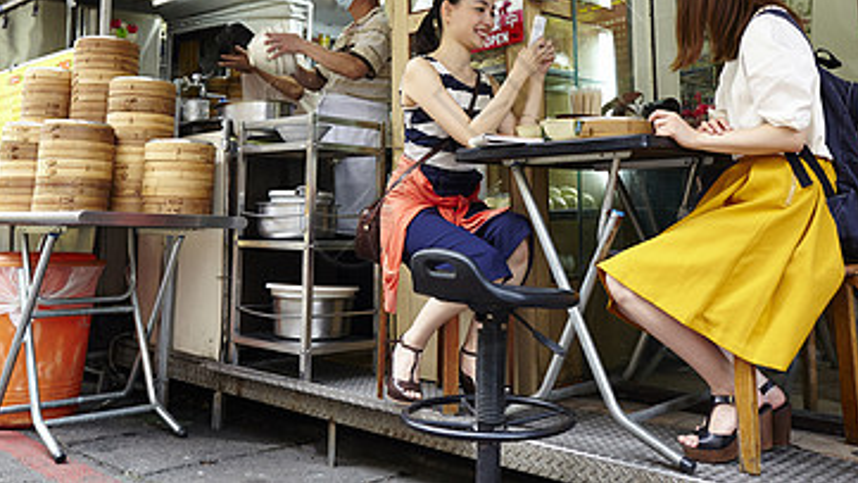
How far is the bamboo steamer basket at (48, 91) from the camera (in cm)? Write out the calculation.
Opposite edges: (41, 66), (41, 122)
True size ≈ 29.1 cm
Size in pixels = 122 - 66 = 56 px
Focal length ≈ 810 px
Depth = focal length * true size / size in pixels = 810 * 29.1 / 56 = 420.9 cm
